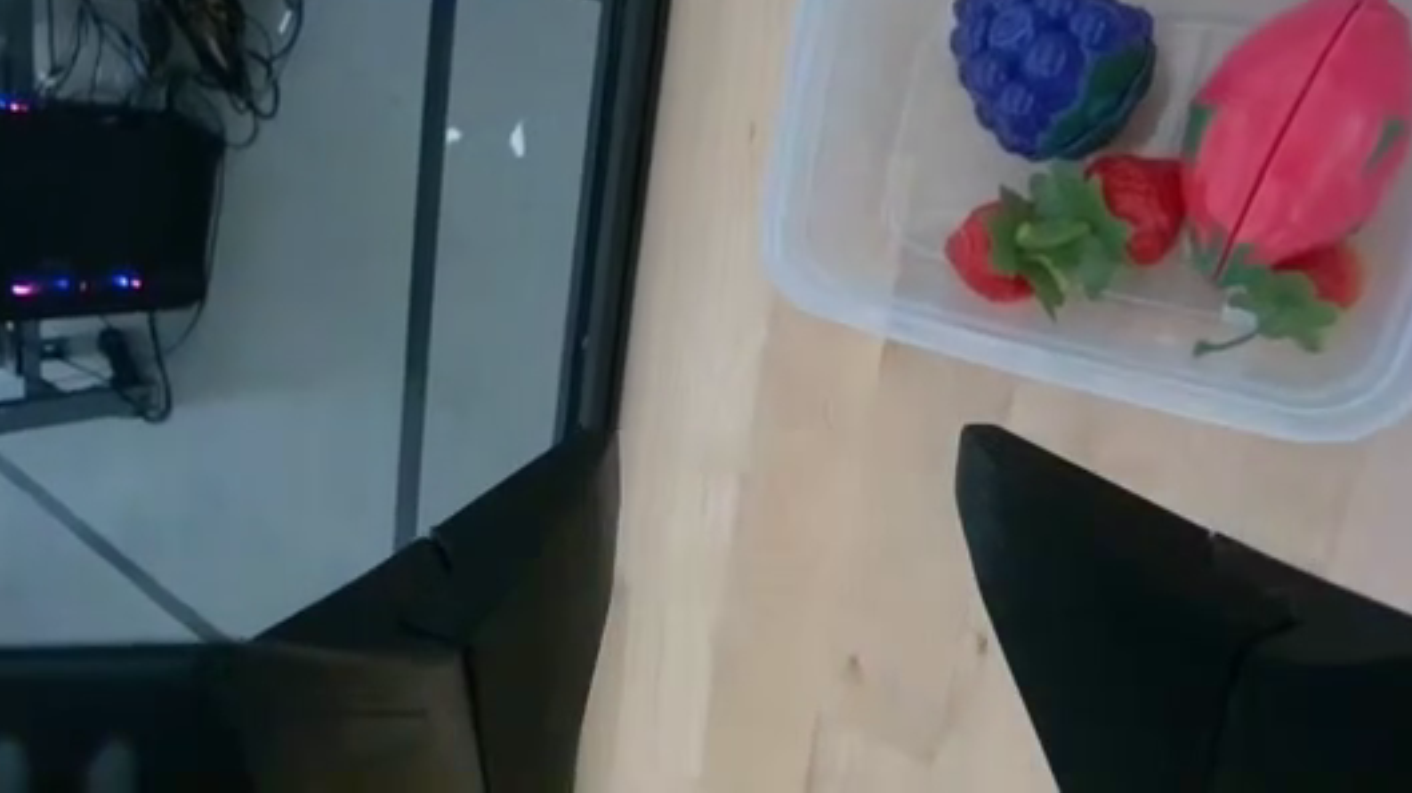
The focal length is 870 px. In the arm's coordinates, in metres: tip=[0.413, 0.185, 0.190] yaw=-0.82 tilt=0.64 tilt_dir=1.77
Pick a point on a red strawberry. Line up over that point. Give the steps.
Red strawberry: pixel (1052, 238)
Where the gripper would land: (1043, 379)
Offset right in the picture ≈ -0.001 m
Offset up in the picture ≈ 0.037 m
Picture right, in the arm's axes = (cos(yaw), sin(yaw)) = (cos(-0.82), sin(-0.82)) = (0.682, -0.731)
Picture up, in the arm's axes = (-sin(yaw), cos(yaw)) = (0.731, 0.682)
Move = offset right × picture right + offset up × picture up = -0.001 × (0.682, -0.731) + 0.037 × (0.731, 0.682) = (0.026, 0.026) m
New position = tip + move = (0.413, 0.185) + (0.026, 0.026) = (0.439, 0.211) m
Length of the move = √(0.026² + 0.026²) = 0.037 m
Lined up before moving (within 0.02 m)? 0.037 ≥ 0.02, so no
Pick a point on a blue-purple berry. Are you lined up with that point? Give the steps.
Blue-purple berry: pixel (1047, 60)
Where the gripper would land: (1043, 379)
Offset right in the picture ≈ 0.001 m
Offset up in the picture ≈ 0.084 m
Picture right, in the arm's axes = (cos(yaw), sin(yaw)) = (cos(-0.82), sin(-0.82)) = (0.682, -0.731)
Picture up, in the arm's axes = (-sin(yaw), cos(yaw)) = (0.731, 0.682)
Move = offset right × picture right + offset up × picture up = 0.001 × (0.682, -0.731) + 0.084 × (0.731, 0.682) = (0.062, 0.057) m
New position = tip + move = (0.413, 0.185) + (0.062, 0.057) = (0.475, 0.242) m
Length of the move = √(0.062² + 0.057²) = 0.084 m
Lined up (within 0.02 m)? 0.084 ≥ 0.02, so no
